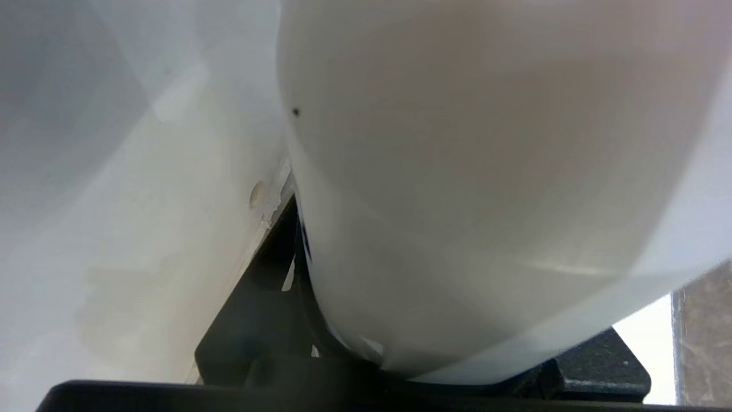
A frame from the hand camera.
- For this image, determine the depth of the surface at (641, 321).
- 28.3 cm
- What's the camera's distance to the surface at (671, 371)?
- 27.0 cm
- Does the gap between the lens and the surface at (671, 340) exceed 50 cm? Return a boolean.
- false
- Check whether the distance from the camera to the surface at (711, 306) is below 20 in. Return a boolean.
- true
